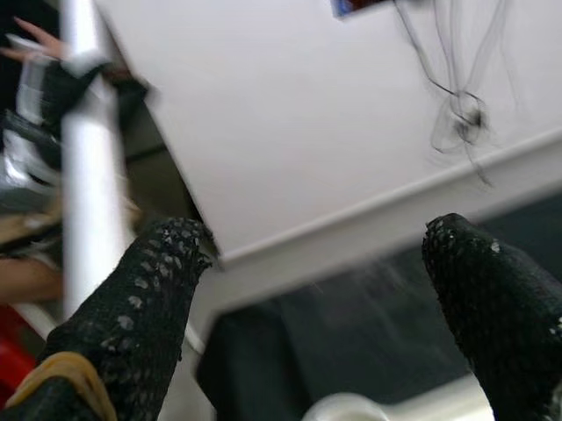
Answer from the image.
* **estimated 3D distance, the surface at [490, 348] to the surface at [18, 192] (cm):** 37
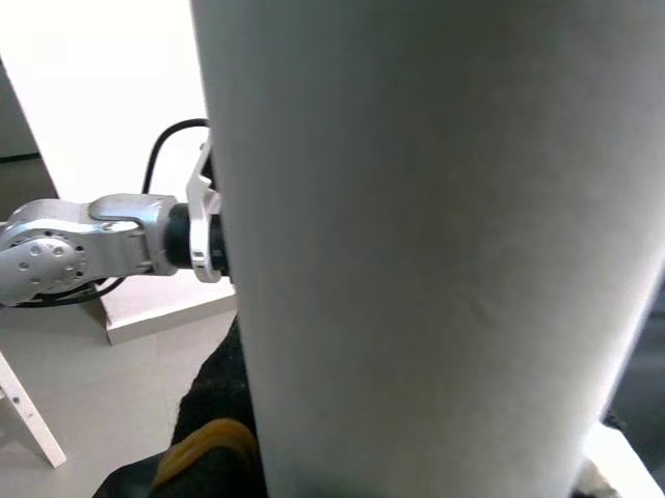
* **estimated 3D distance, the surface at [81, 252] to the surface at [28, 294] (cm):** 4
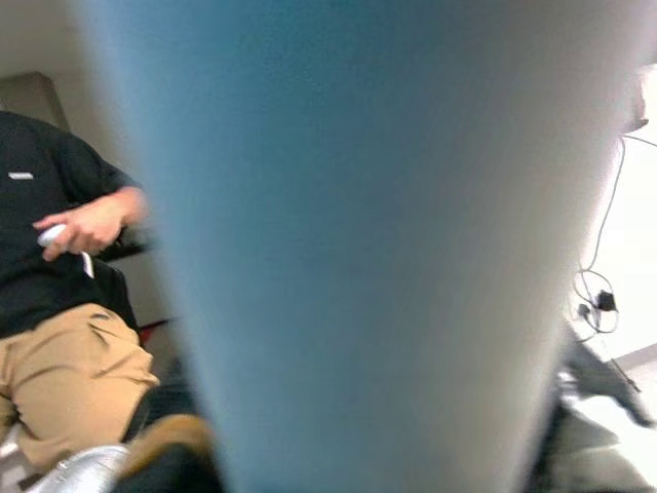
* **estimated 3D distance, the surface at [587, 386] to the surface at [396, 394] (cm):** 4
